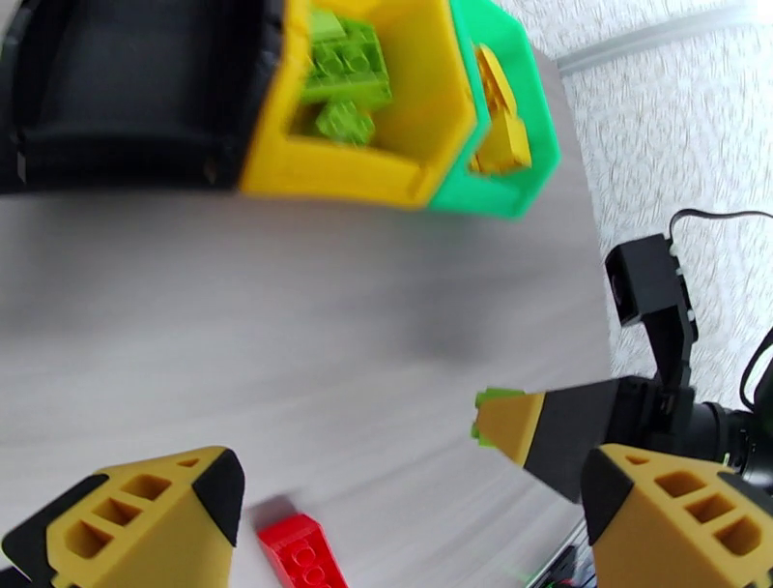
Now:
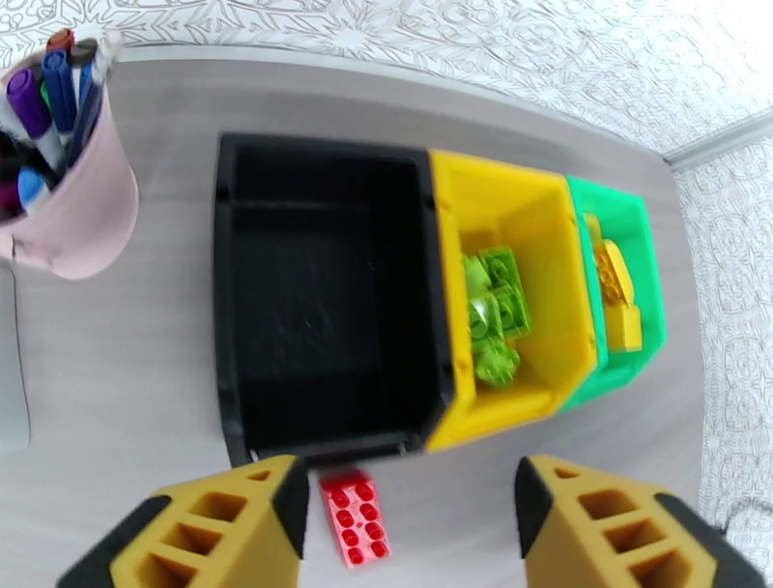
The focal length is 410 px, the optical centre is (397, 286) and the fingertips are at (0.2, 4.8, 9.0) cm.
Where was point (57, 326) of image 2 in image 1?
out of view
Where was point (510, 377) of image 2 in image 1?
[363, 141]
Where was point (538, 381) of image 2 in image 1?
[402, 153]
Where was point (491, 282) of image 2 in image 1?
[345, 34]
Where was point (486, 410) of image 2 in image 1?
[321, 147]
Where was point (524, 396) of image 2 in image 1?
[381, 156]
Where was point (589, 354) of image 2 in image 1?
[467, 107]
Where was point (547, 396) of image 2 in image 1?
[414, 167]
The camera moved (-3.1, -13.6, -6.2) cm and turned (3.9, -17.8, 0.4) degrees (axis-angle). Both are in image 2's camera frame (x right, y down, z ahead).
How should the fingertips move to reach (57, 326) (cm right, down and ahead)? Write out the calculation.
Same point in image 1: out of view, so can't triangulate
Depth by eye ≈ 18.1 cm
Right of the camera ≈ -21.4 cm
Down from the camera ≈ 2.5 cm
Offset = (right, down, depth) - fingertips = (-21.4, 2.5, 18.1) - (0.2, 4.8, 9.0) = (-21.6, -2.3, 9.1) cm
Between the fingers? no
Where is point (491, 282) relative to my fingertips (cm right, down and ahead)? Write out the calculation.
Same point in image 1: (345, 34)
Lens distortion: too large to triangulate
Depth by eye ≈ 29.8 cm
Right of the camera = (x - centre x) * depth / focal length = (491 - 397) * 29.8 / 410 = 6.8 cm
Down from the camera = (y - centre y) * depth / focal length = (282 - 286) * 29.8 / 410 = -0.3 cm
Offset = (right, down, depth) - fingertips = (6.8, -0.3, 29.8) - (0.2, 4.8, 9.0) = (6.6, -5.1, 20.8) cm
Between the fingers? no
